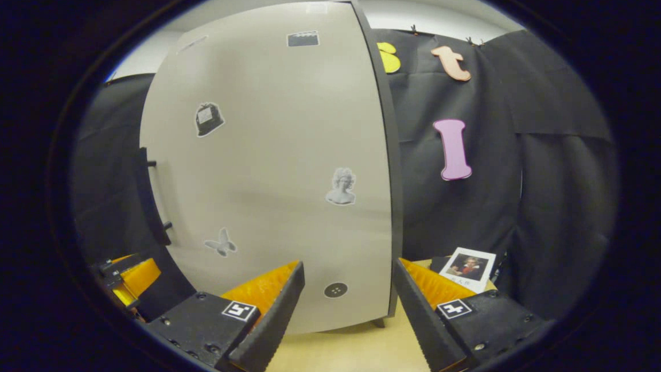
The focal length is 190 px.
Do you think the surface at (x=421, y=84) or the surface at (x=455, y=256) is closer to the camera?
1. the surface at (x=421, y=84)
2. the surface at (x=455, y=256)
2.

Camera-to-surface at (x=462, y=121) range?
1. 49.4 inches
2. 22.5 inches
3. 108.4 inches
4. 10.3 inches
2.

Which is closer to where the photo was taken from, the surface at (x=409, y=306) or the surface at (x=453, y=135)?
1. the surface at (x=453, y=135)
2. the surface at (x=409, y=306)
2.

